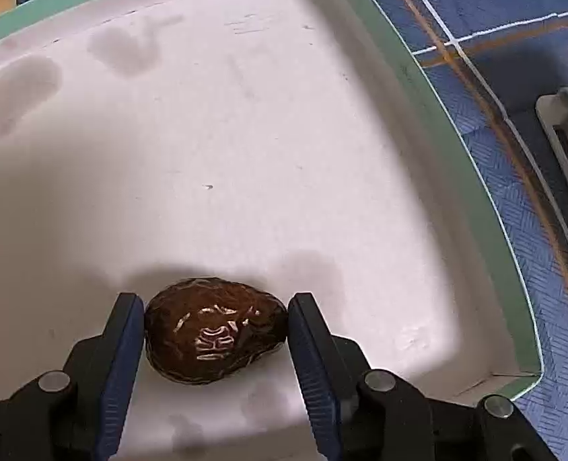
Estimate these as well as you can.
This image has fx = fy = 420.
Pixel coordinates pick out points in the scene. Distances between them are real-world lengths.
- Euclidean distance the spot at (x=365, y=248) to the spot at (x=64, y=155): 13.4cm
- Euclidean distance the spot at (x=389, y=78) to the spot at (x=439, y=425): 13.6cm
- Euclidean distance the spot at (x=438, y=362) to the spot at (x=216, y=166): 11.6cm
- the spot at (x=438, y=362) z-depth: 14.3cm
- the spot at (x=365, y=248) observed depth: 15.4cm
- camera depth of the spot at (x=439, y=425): 7.6cm
